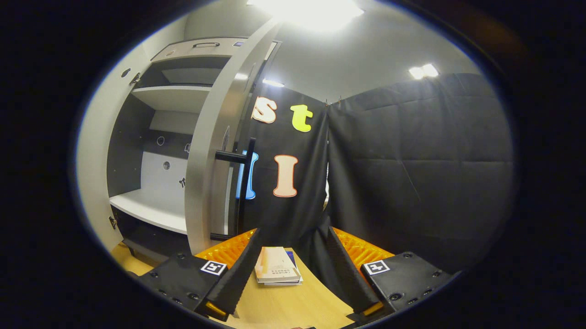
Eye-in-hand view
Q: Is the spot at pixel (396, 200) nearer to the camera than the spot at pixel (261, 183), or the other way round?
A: spot at pixel (396, 200)
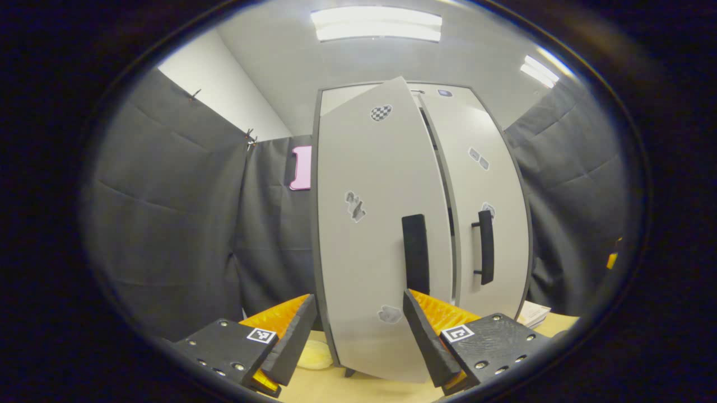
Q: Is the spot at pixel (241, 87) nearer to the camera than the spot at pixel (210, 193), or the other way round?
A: spot at pixel (210, 193)
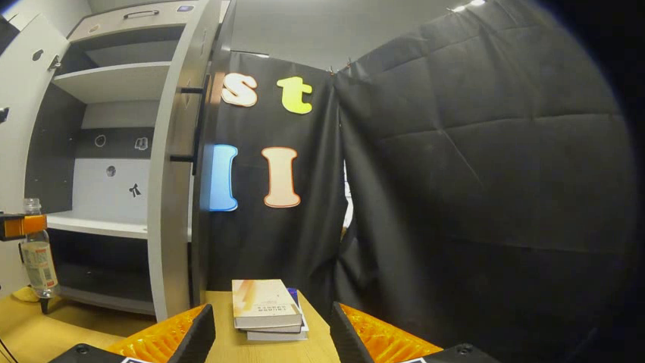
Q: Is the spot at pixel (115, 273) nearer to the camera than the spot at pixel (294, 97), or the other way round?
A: spot at pixel (115, 273)
